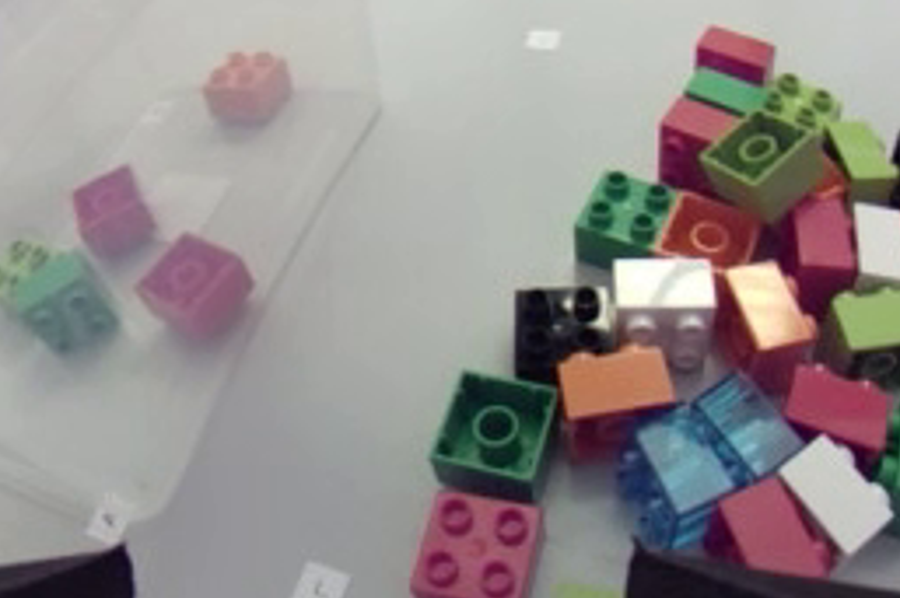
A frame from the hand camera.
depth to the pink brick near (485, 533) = 21.8 centimetres
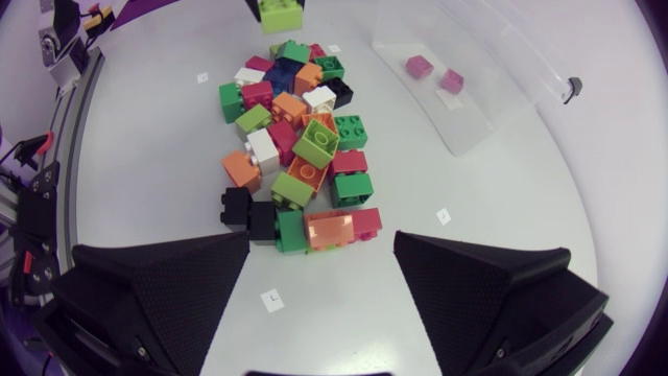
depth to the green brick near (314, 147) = 19.1 centimetres
